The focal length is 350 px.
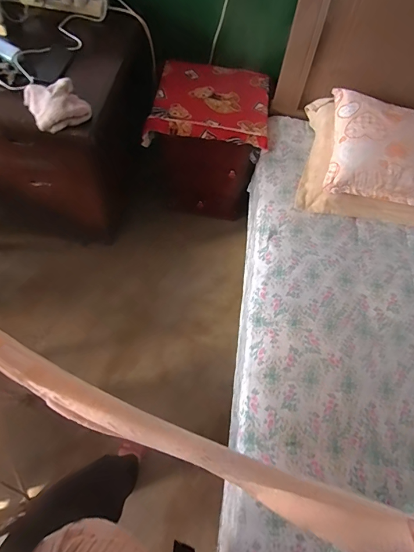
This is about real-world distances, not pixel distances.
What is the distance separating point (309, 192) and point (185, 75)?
656 millimetres

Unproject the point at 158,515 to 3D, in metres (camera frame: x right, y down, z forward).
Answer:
(-0.158, 0.783, 1.128)

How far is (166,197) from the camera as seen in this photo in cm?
149.8

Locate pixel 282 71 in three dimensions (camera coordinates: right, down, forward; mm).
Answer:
(265, -722, 1218)

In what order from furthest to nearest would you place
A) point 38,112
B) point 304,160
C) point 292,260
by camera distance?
point 304,160
point 292,260
point 38,112

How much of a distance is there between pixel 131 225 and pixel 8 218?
1.760 ft

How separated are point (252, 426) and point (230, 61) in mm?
1301

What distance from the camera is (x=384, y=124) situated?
1.067 metres

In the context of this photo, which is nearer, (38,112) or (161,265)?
(38,112)

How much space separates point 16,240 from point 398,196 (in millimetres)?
1538

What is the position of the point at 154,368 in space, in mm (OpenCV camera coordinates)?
(-207, 366, 1374)

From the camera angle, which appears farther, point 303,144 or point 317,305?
point 303,144

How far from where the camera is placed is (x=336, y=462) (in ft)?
2.602

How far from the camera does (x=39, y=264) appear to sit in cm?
154.7

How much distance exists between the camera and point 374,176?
1.057m

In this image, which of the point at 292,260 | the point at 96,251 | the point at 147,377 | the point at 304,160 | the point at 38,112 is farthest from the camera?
the point at 96,251

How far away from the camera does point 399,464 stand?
0.808m

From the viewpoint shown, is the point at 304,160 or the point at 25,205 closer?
the point at 304,160

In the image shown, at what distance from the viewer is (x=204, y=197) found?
5.015 feet

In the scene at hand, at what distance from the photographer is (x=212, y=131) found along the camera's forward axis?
3.972ft

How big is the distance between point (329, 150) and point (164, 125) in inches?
22.34

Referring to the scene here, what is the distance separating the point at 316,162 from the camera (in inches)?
46.09

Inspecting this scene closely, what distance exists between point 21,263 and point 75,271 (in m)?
0.277
